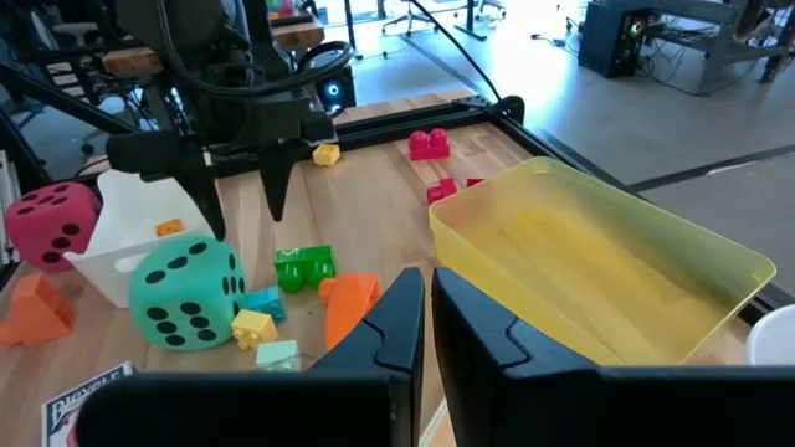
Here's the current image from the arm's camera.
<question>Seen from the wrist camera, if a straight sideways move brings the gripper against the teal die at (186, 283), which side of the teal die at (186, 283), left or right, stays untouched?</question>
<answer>left</answer>
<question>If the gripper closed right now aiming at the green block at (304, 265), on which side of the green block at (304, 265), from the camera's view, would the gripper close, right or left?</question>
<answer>right</answer>
